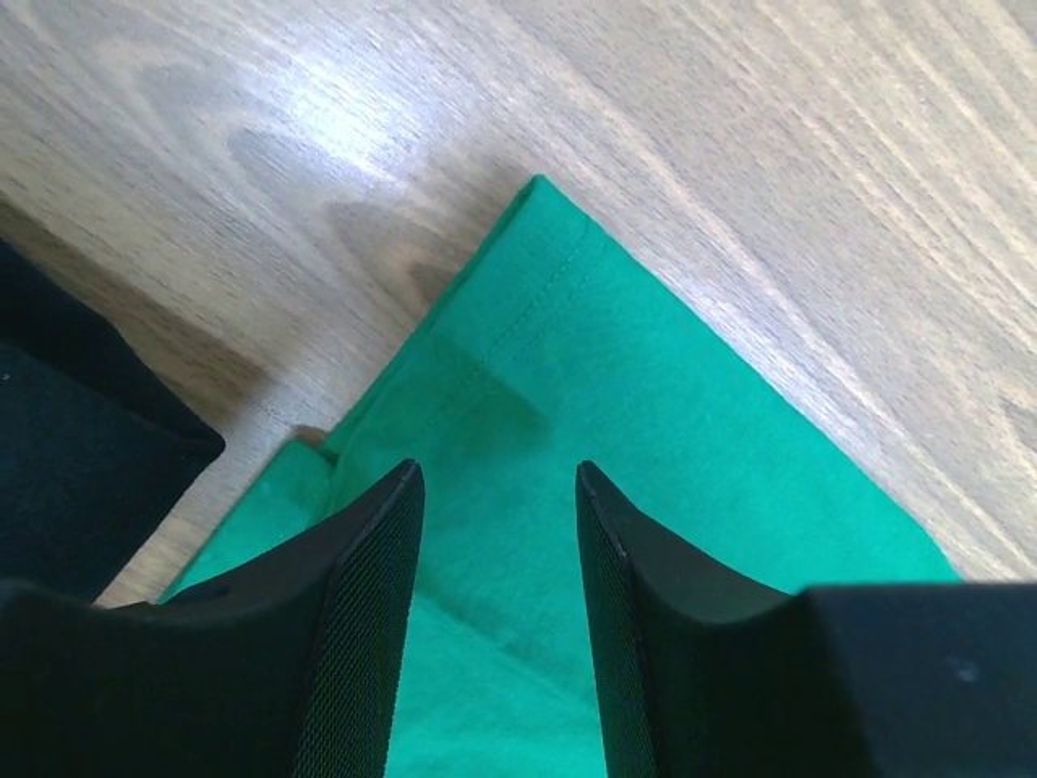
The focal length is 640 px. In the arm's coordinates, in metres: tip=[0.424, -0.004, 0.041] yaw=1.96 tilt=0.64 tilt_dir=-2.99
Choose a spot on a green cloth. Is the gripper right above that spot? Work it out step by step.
Green cloth: at (556, 357)
Where the gripper would land: (485, 447)
Gap right in the image ≈ 0.019 m
Gap up in the image ≈ 0.025 m
Image right, in the arm's axes = (cos(yaw), sin(yaw)) = (cos(1.96), sin(1.96)) = (-0.379, 0.925)
Image up, in the arm's axes = (-sin(yaw), cos(yaw)) = (-0.925, -0.379)
Move = gap right × image right + gap up × image up = 0.019 × (-0.379, 0.925) + 0.025 × (-0.925, -0.379) = (-0.030, 0.008) m
Goal = tip + move = (0.424, -0.004) + (-0.030, 0.008) = (0.394, 0.004) m
Distance to move = √((-0.030)² + 0.008²) = 0.031 m
Lined up (within 0.02 m)? 0.031 ≥ 0.02, so no
